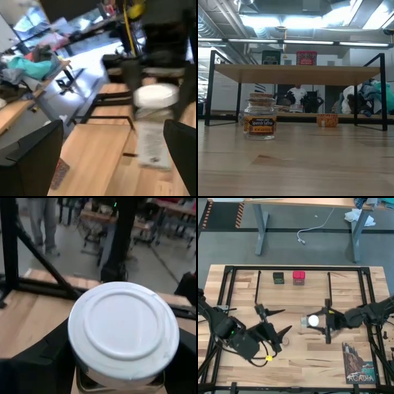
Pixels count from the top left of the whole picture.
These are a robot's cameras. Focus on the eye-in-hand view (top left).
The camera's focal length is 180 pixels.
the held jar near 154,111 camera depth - 200 mm
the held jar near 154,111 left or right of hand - right
